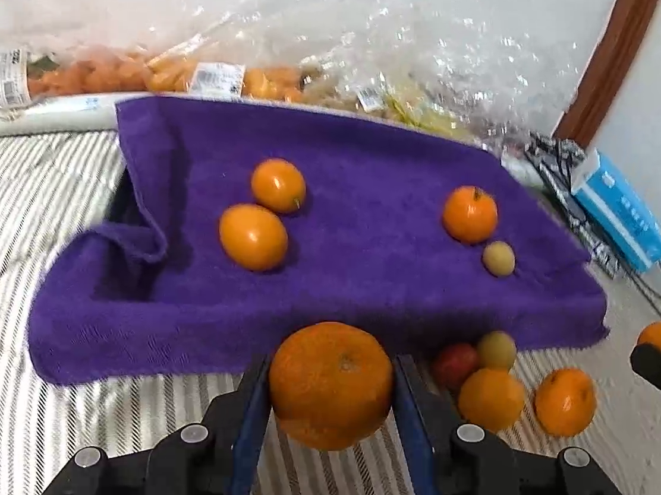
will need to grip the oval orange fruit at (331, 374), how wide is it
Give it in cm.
3.6 cm

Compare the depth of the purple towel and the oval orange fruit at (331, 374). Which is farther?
The purple towel

